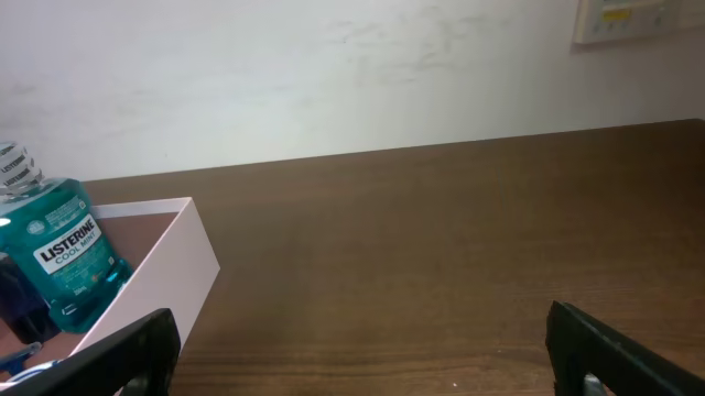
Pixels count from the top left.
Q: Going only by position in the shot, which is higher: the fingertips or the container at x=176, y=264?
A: In the shot, the container at x=176, y=264 appears higher than the fingertips.
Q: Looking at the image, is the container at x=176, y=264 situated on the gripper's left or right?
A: The side of the gripper that the container is on is the left.
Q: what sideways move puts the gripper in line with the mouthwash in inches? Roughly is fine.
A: The left/right displacement of the mouthwash relative to the tool tip is 10 inches to the left.
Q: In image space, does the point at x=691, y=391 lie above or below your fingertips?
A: The point at x=691, y=391 appears below the fingertips in the photo.
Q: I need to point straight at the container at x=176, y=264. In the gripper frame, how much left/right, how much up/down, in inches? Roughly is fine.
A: To line the gripper up with the container at x=176, y=264 in its own frame, it should move 6 inches to the left and 4 inches down.
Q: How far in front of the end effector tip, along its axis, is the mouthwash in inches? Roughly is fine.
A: The forward distance from the fingertips along the approach axis to the mouthwash is 7 inches.
